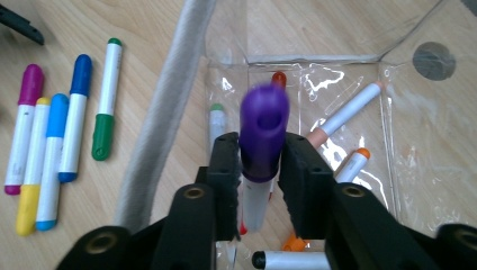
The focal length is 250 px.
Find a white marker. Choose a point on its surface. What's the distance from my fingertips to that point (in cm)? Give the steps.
Where the fingertips would meet: pixel (257, 149), depth ≈ 11.2 cm
White marker: pixel (83, 66), depth ≈ 25.7 cm
Forward = object depth - fingertip depth = 25.7 - 11.2 = 14.5 cm
Right of the fingertips ≈ -17.2 cm
Down from the fingertips ≈ -7.9 cm
Distance = √(forward² + right² + down²) = √(14.5² + (-17.2)² + (-7.9)²) = 23.8 cm
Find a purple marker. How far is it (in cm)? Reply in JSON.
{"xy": [260, 167], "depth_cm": 10.9}
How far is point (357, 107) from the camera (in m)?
0.262
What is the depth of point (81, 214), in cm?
24.1
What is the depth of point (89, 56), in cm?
27.5
